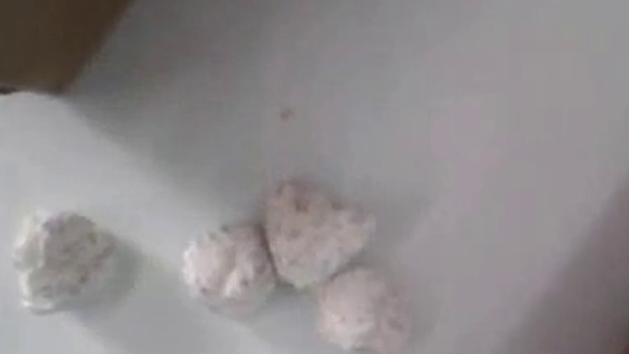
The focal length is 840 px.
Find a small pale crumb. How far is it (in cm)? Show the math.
Position in the image: (228, 274)
Edges: (213, 230), (243, 315)
Size in pixels = √((243 - 213)² + (315 - 230)²) = 90 px
True size ≈ 1.7 cm
Distance = focal length × true size / size in pixels = 840 × 1.7 / 90 = 15.9 cm
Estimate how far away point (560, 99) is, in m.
0.161
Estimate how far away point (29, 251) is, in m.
0.156
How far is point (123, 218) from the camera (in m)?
0.159
